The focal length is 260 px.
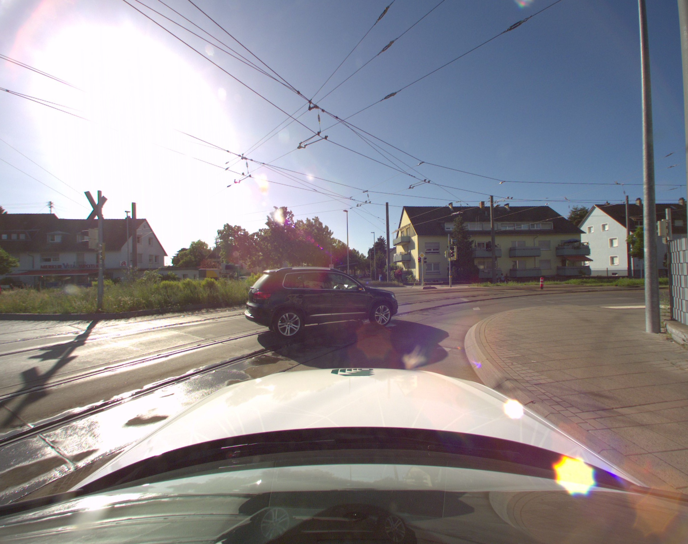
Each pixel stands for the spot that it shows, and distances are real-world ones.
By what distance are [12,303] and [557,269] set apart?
5053 cm

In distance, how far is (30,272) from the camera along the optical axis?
108ft

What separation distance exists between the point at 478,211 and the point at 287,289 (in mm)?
41764

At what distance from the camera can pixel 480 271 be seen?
114ft

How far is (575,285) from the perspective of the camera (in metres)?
20.5

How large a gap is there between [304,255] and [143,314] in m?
39.7

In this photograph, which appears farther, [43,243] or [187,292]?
[43,243]

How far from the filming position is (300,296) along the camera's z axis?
20.1 feet

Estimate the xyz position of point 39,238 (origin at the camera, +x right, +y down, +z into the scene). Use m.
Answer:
(-43.20, -4.47, 36.01)

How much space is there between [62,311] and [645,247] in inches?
655

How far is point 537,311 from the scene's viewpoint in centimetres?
802

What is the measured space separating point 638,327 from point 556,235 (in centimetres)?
4020

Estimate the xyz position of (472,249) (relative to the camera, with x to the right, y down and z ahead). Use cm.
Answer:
(1722, -294, 3598)

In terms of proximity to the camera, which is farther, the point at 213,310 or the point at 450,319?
the point at 213,310

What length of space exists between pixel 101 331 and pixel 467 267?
3167 centimetres

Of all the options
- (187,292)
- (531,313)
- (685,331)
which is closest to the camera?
(685,331)

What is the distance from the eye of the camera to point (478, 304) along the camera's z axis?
36.6 ft

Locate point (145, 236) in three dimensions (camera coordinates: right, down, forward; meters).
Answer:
(-31.98, -5.32, 40.57)

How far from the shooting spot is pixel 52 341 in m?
5.98

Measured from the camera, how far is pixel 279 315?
6143 mm

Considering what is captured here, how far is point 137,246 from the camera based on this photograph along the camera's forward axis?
38.7 m

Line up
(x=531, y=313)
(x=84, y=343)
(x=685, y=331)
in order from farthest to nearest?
1. (x=531, y=313)
2. (x=84, y=343)
3. (x=685, y=331)

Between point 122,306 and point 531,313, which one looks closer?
point 531,313
